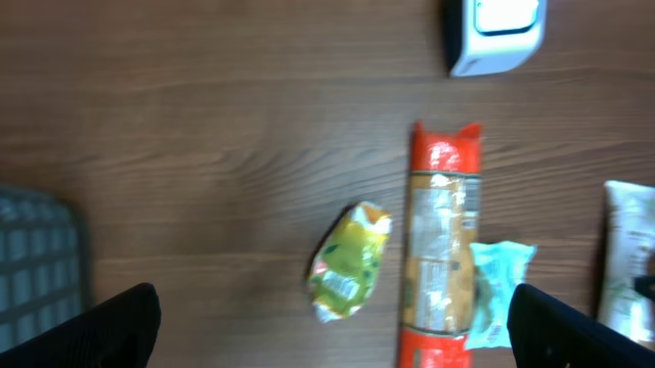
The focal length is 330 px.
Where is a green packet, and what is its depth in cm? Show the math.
Position in the image: (344, 270)
Opposite edges: (329, 320), (366, 201)
Apparent size = √((366 - 329)² + (320 - 201)²) = 125 px
True size ≈ 13.3 cm
Distance = focal length × true size / apparent size = 330 × 13.3 / 125 = 35.1 cm
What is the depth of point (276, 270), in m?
0.41
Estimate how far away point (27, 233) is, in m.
0.29
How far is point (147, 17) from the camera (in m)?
0.41
